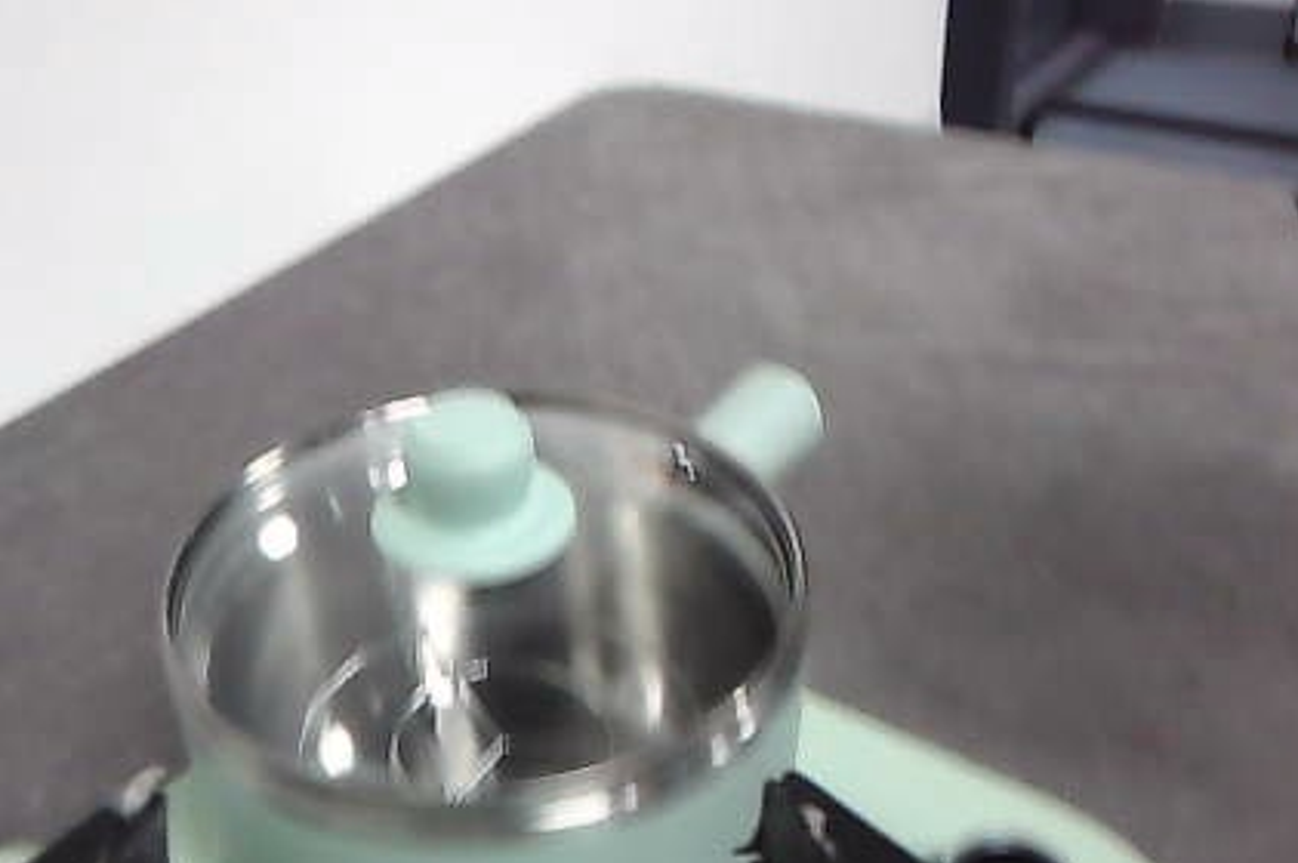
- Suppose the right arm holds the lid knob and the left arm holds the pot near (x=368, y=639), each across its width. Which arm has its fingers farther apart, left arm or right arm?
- Left arm
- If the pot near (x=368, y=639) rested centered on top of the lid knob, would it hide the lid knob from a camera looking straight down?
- Yes
